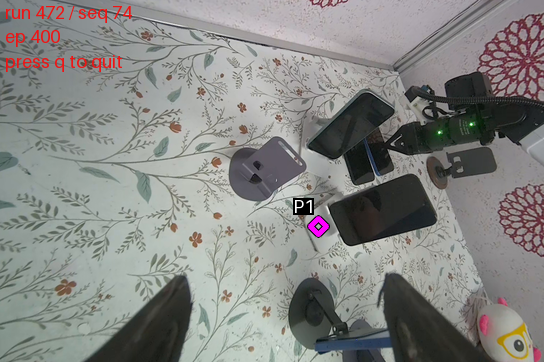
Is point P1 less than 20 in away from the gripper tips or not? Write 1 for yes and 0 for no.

1

